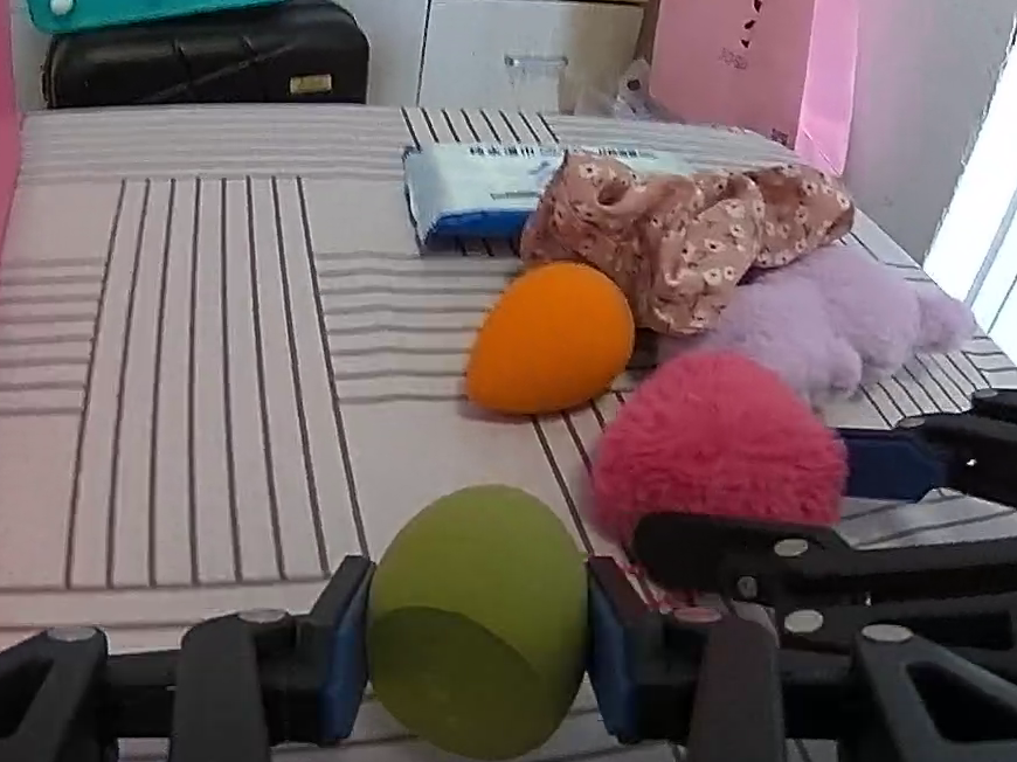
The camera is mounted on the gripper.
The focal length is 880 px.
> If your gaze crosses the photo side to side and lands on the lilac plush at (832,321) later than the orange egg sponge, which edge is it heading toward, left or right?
Right
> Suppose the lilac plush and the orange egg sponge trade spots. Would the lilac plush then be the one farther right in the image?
No
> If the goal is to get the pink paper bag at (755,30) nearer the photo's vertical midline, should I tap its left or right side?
Right
